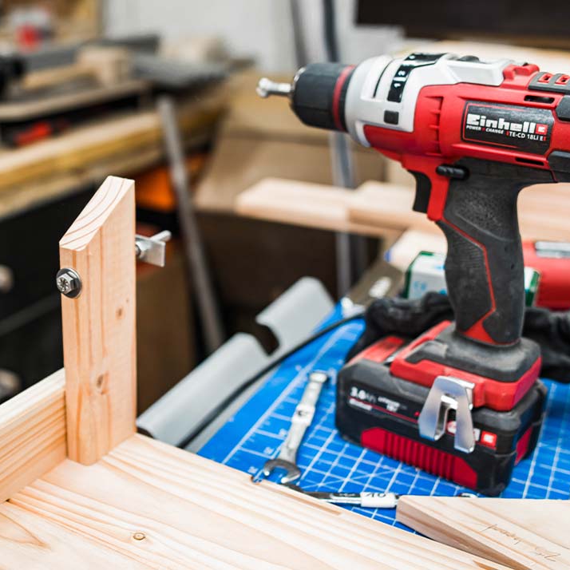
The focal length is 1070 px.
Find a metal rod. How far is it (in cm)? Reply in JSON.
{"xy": [191, 229], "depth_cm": 126.3}
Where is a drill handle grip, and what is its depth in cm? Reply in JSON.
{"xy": [484, 243], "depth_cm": 54.9}
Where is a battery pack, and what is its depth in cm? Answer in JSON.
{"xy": [401, 438], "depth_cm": 58.7}
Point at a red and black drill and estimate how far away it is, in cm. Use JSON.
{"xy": [473, 208], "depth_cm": 54.8}
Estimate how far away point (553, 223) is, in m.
0.77
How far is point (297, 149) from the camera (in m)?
1.23
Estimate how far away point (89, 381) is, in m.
0.52
